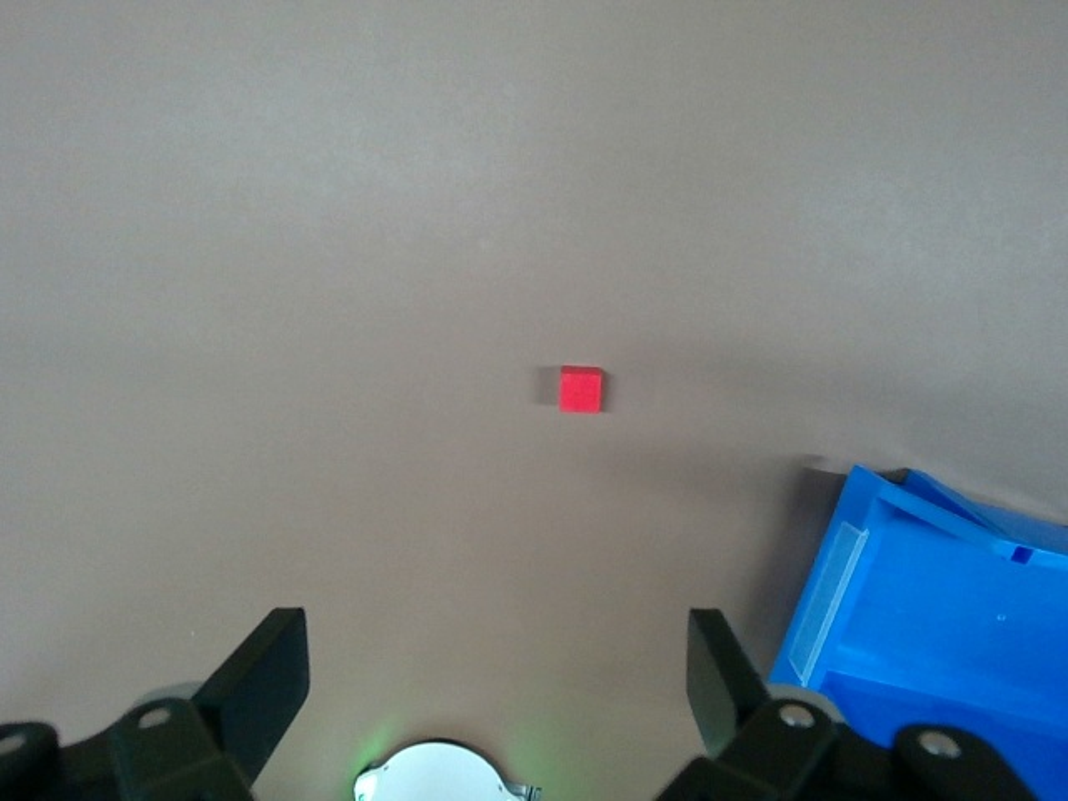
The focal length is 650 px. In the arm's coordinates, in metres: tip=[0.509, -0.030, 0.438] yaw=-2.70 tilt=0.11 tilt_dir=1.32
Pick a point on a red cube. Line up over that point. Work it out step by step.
Red cube: pixel (579, 382)
Spot straight below the gripper: (561, 396)
Offset right in the picture ~ 0.016 m
Offset up in the picture ~ 0.012 m
Picture right, in the arm's axes = (cos(yaw), sin(yaw)) = (cos(-2.70), sin(-2.70)) = (-0.904, -0.427)
Picture up, in the arm's axes = (-sin(yaw), cos(yaw)) = (0.427, -0.904)
Move = offset right * picture right + offset up * picture up = 0.016 * (-0.904, -0.427) + 0.012 * (0.427, -0.904) = (-0.009, -0.018) m
Goal = tip + move = (0.509, -0.030) + (-0.009, -0.018) = (0.500, -0.048) m
Distance to move = sqrt((-0.009)**2 + (-0.018)**2) = 0.02012 m
Lined up before the move (within 0.02 m)? 0.02012 >= 0.02, so no
